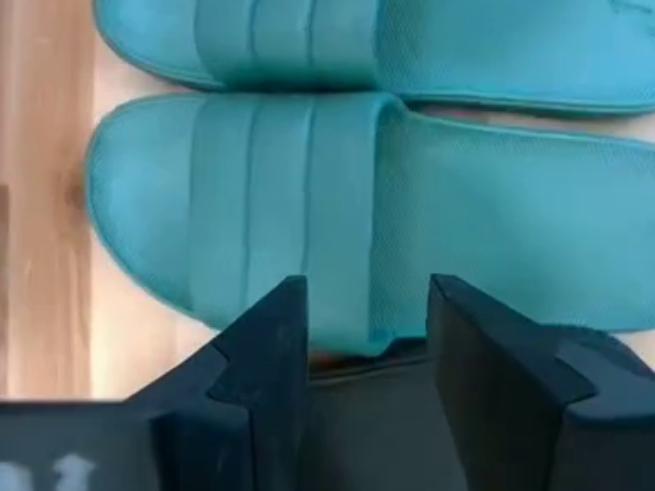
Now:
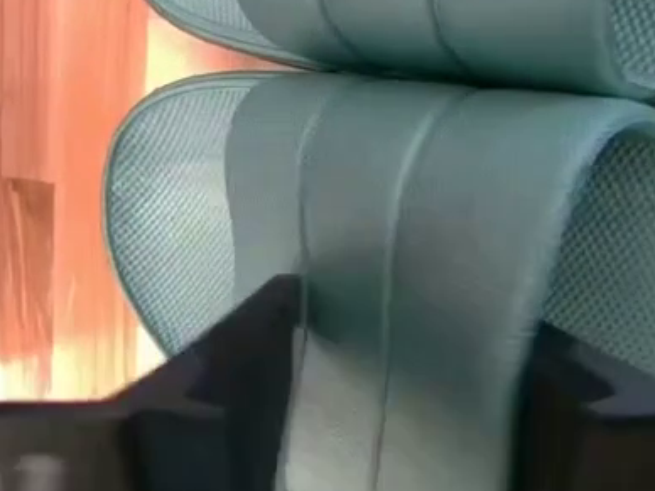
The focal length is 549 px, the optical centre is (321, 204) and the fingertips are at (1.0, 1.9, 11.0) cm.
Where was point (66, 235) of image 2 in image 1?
[20, 225]
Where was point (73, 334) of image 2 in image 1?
[29, 305]
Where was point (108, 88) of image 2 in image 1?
[60, 111]
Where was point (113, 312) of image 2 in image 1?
[68, 282]
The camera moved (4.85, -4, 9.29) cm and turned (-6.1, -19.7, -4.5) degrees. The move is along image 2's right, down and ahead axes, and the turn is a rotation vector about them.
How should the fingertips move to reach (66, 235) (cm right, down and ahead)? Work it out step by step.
Match in image 1: (20, 225)
Lens distortion: small
Corrected for the turn = (20, 225) rotated by (6.1, 19.7, 4.5) degrees = (235, 153)
Shift in x = 235 - 66 = 169 px
Pixels from centre = 235 - 321 = -86 px
Depth = (focal length · move right - pixels from centre · move ahead) / shift = (549 · 4.85 - (-86) · 9.29) / 169 = (2662.65 - (-798.94)) / 169 = 3461.59 / 169 = 20.5 cm
Right of the camera = (x - centre x) · depth / focal length = (66 - 321) · 20.5 / 549 = -9.5 cm
Down from the camera = (y - centre y) · depth / focal length = (235 - 204) · 20.5 / 549 = 1.2 cm
Offset = (right, down, depth) - fingertips = (-9.5, 1.2, 20.5) - (1.0, 1.9, 11.0) = (-10.5, -0.7, 9.5) cm
Between the fingers? no
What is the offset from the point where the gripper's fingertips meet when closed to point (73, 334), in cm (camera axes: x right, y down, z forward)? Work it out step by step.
Match in image 1: (29, 305)
Lens distortion: small
Corrected for the turn = (29, 305) rotated by (6.1, 19.7, 4.5) degrees = (239, 224)
Shift in x = 239 - 73 = 166 px
Pixels from centre = 239 - 321 = -82 px
Depth = (focal length · move right - pixels from centre · move ahead) / shift = (549 · 4.85 - (-82) · 9.29) / 166 = (2662.65 - (-761.78)) / 166 = 3424.43 / 166 = 20.6 cm
Right of the camera ≈ -9.4 cm
Down from the camera ≈ 5.0 cm
Offset = (right, down, depth) - fingertips = (-9.4, 5.0, 20.6) - (1.0, 1.9, 11.0) = (-10.4, 3.1, 9.6) cm
Between the fingers? no
